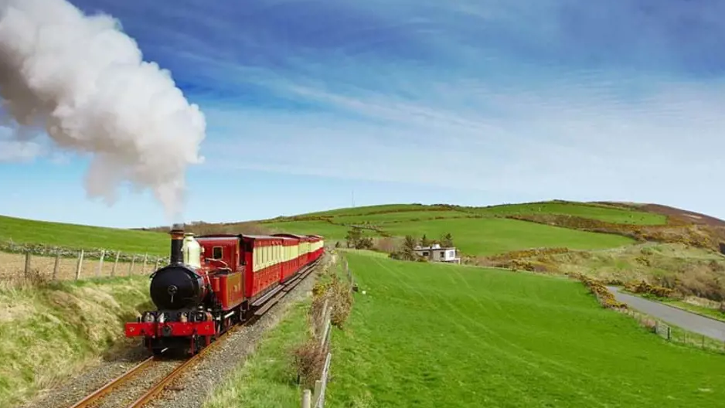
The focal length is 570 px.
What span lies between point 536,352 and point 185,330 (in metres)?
19.9

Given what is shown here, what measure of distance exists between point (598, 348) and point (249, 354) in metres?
24.1

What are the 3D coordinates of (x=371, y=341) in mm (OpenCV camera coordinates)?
(440, 6201, 25799)

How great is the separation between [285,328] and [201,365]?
21.4ft

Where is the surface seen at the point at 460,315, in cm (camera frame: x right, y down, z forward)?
(747, 851, 4312)

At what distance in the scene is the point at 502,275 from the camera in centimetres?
6884

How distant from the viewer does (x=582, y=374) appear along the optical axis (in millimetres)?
25098

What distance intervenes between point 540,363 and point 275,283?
1553cm

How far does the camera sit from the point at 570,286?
6534 cm

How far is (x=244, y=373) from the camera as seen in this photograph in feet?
54.9

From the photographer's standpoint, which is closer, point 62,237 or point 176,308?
point 176,308

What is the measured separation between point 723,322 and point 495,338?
102ft

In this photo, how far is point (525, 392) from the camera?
20.0 metres

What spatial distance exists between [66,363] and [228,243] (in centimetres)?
761

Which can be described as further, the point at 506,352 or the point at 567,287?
the point at 567,287

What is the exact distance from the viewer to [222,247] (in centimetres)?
2401

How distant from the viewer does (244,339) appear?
2212 cm

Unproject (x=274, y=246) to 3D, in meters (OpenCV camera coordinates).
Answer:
(-4.84, 2.42, 32.77)

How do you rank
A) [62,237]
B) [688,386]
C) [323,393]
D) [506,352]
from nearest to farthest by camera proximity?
[323,393]
[688,386]
[506,352]
[62,237]

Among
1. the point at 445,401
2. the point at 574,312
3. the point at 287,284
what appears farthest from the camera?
the point at 574,312

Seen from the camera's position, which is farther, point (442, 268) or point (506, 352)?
point (442, 268)

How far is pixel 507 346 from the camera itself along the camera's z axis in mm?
32152

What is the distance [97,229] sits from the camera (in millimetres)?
82272
